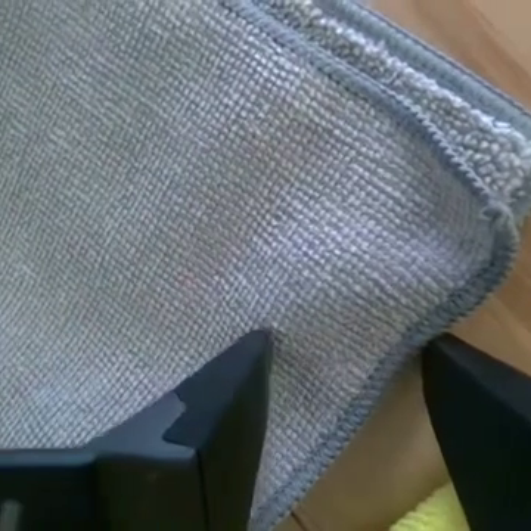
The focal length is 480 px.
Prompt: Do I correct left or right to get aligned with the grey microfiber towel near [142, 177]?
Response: left

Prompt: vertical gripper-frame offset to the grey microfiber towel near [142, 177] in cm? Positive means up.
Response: +3.5

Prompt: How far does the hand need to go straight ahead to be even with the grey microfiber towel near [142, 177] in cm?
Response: 2.1

